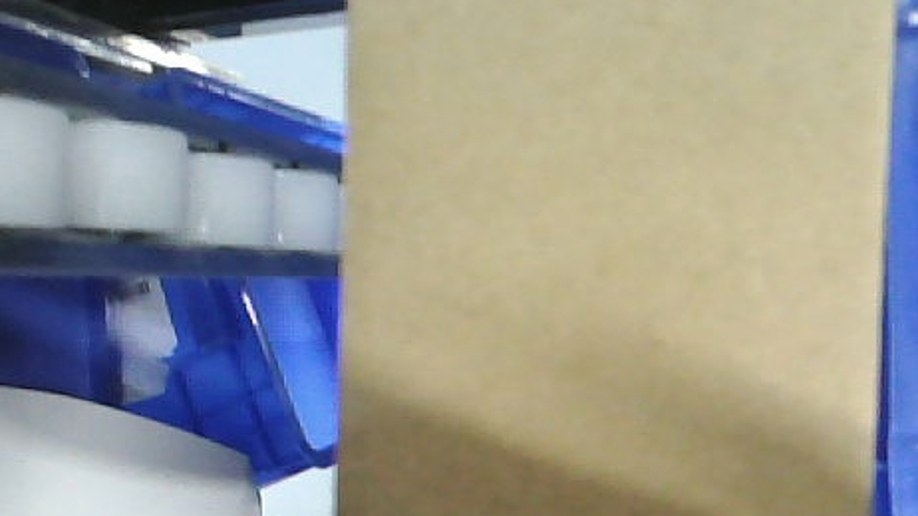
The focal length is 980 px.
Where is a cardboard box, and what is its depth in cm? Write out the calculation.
Position in the image: (616, 336)
Endpoints: (344, 348), (877, 362)
Size in the image = sqrt((877 - 344)**2 + (362 - 348)**2) = 533 px
Actual size ~ 4.9 cm
Depth = focal length * actual size / size in the image = 980 * 4.9 / 533 = 9.0 cm
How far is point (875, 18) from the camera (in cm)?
8.8
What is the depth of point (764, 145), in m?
0.087
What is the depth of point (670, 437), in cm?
9.0
